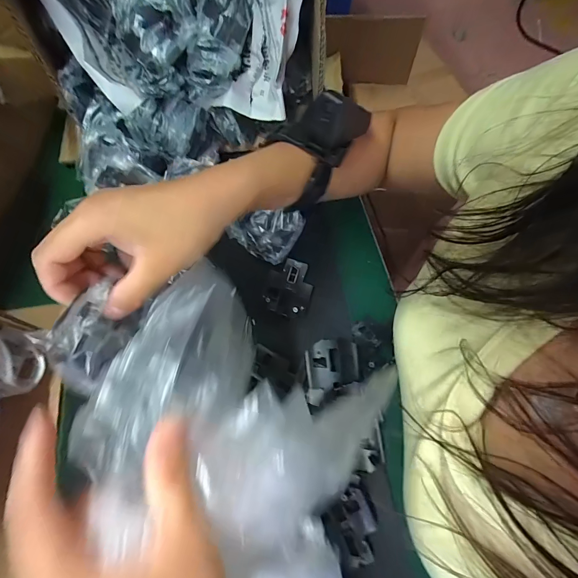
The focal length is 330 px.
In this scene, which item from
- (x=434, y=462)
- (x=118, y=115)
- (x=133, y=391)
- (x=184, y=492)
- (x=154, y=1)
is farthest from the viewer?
(x=118, y=115)

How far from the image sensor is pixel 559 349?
0.17 meters

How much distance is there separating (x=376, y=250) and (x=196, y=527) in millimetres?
342

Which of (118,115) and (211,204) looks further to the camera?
(118,115)

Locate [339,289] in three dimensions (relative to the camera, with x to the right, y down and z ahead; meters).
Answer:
(0.058, 0.001, 0.380)

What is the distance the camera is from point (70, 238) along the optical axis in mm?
194

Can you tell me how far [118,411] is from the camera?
185 millimetres

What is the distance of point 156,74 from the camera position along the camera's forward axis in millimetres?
358

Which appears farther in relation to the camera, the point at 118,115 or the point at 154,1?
the point at 118,115

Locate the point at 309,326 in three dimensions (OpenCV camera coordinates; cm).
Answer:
(2.2, 4.0, 36.2)

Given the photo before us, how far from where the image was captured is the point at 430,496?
0.21m

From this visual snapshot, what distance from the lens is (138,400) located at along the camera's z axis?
18.5cm

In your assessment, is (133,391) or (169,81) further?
(169,81)

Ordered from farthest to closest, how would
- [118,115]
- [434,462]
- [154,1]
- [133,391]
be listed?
[118,115], [154,1], [434,462], [133,391]

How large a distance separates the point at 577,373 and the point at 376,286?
23.6cm

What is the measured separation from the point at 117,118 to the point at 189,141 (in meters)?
0.10

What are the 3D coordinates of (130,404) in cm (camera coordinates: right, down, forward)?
(-8.9, 6.4, 18.6)

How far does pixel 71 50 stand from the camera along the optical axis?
0.35 metres

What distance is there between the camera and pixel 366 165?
12.70 inches

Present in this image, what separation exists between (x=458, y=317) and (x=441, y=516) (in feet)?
0.40

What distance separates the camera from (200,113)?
382 millimetres

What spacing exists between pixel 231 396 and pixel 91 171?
1.003 feet

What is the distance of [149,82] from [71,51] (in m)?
0.09
